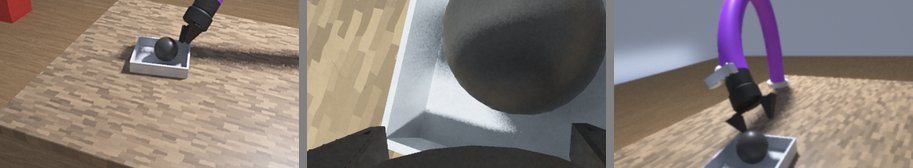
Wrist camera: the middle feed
What's the fingertip-to-target distance if the target is the ball? Roughly is fine. Tell me briefly. -> About 4 cm.
